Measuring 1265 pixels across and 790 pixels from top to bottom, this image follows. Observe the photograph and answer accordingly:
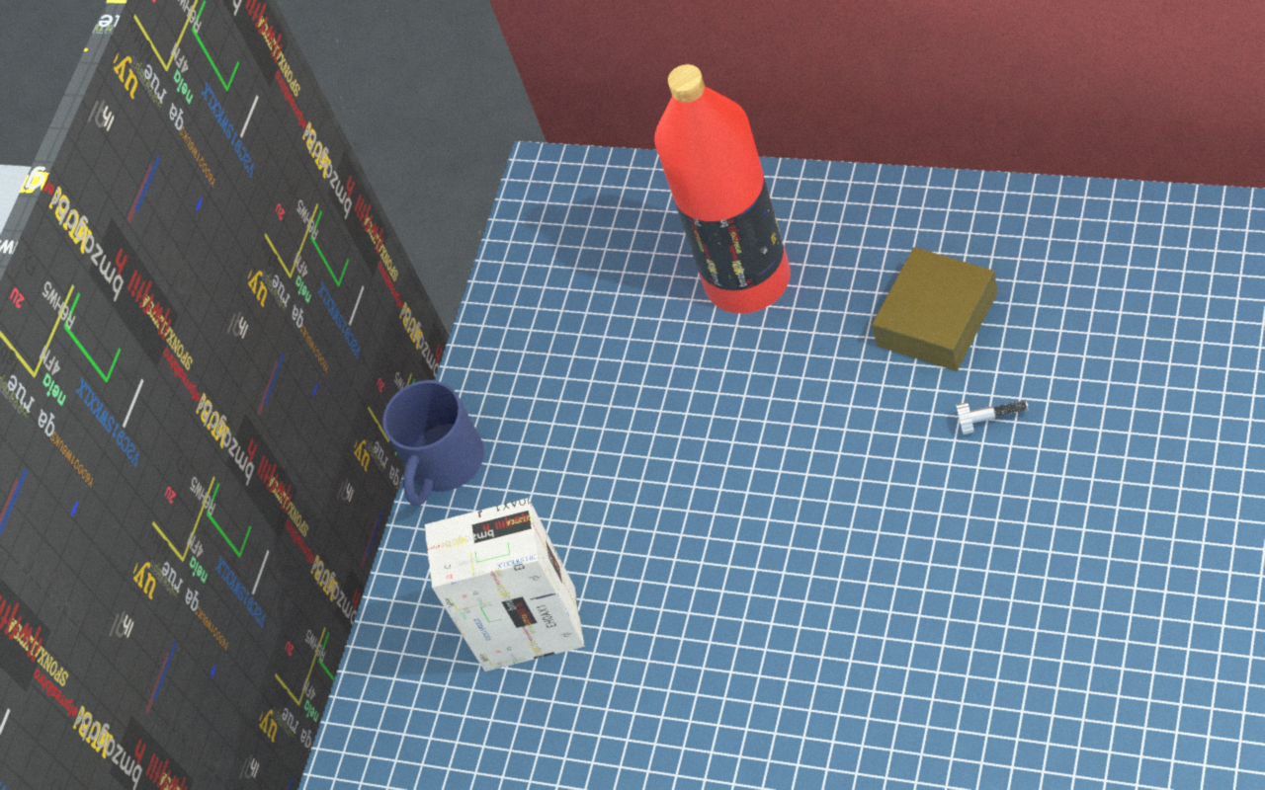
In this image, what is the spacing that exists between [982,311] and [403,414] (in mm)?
567

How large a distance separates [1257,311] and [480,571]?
0.769m

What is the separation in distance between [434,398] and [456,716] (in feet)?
1.054

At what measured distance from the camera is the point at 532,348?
7.646ft

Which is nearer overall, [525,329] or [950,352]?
[950,352]

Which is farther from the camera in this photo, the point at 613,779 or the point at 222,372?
the point at 222,372

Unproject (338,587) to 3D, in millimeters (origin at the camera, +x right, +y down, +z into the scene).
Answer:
(-337, 221, 2666)

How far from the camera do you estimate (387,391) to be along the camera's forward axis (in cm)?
274.6

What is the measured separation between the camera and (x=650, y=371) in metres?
2.284

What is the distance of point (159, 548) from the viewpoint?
2.267 meters

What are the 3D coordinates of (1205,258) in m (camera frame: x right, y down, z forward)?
(0.545, -0.130, 2.212)

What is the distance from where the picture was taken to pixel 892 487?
2.155 metres

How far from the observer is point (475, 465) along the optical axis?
2259 mm

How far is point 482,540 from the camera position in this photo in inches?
79.48

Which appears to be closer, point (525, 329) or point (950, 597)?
point (950, 597)

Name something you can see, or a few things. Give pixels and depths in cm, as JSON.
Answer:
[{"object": "mug", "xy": [432, 438], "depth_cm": 229.3}, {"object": "box", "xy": [504, 585], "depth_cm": 202.2}]

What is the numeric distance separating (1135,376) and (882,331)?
23.9cm

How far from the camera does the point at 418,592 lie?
2207 mm
